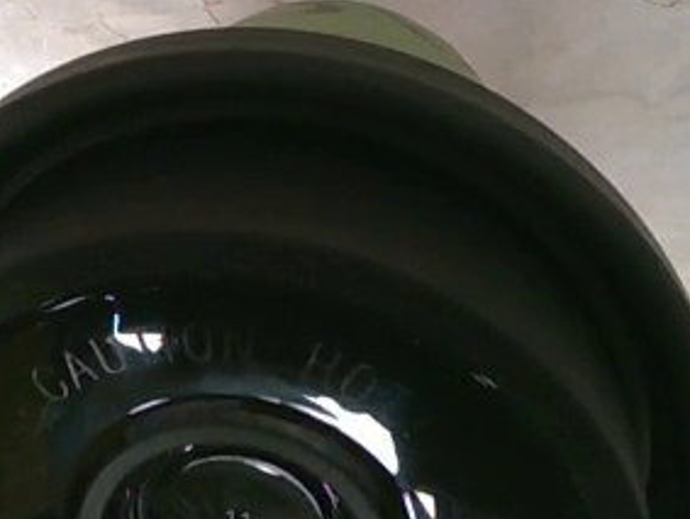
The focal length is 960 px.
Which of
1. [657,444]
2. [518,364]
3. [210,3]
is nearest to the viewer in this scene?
[518,364]

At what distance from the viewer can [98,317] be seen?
0.074 meters

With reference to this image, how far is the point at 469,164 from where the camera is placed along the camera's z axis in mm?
82

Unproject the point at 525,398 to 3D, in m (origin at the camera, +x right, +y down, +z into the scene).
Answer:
(0.013, 0.010, 0.073)

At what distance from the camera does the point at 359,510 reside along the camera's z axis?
0.079 metres

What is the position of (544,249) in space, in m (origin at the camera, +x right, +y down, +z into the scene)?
(0.017, -0.001, 0.084)

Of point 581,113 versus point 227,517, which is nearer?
point 227,517

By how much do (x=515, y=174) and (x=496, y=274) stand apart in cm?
1.0

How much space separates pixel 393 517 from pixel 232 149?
3.3 cm

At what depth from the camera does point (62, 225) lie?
74 millimetres

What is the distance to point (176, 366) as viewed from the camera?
2.98 inches

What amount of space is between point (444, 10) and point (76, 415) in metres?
0.126

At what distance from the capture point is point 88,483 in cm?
8.0

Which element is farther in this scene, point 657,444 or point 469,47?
point 469,47

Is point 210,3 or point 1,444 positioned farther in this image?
point 210,3

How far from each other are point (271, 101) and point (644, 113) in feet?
0.414

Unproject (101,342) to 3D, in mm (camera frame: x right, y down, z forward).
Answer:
(-19, 7, 75)

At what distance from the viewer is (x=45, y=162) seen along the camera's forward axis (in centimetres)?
8.3

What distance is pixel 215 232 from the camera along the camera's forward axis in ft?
0.230

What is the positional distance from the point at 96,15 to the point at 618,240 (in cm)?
13.3

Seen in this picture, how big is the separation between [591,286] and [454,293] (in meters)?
0.020

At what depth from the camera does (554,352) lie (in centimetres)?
7.4

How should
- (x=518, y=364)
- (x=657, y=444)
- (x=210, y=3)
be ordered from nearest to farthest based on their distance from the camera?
(x=518, y=364) → (x=657, y=444) → (x=210, y=3)
